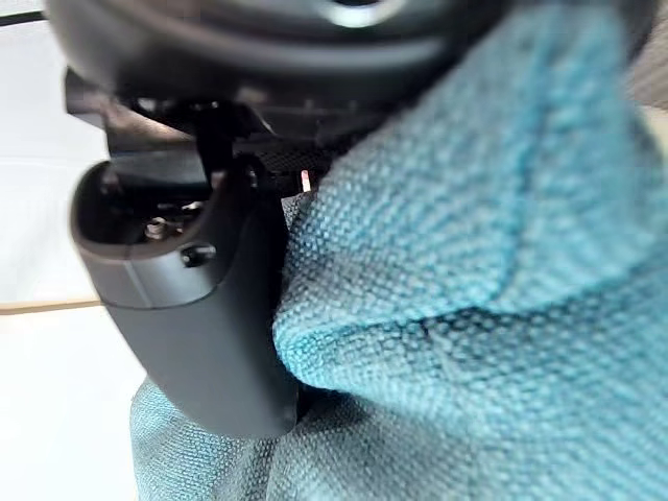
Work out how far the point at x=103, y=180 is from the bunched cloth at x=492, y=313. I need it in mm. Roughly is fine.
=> 76 mm.
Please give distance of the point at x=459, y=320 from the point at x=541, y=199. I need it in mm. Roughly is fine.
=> 21 mm.
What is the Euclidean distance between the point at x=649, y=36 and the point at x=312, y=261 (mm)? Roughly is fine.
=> 63 mm.
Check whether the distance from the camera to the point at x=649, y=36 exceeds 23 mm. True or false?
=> True.
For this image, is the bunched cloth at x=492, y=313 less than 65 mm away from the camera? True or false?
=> True.
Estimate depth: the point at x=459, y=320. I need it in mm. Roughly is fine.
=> 49 mm.
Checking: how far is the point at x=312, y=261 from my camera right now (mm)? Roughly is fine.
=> 61 mm.
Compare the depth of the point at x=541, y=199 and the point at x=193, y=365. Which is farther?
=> The point at x=193, y=365.
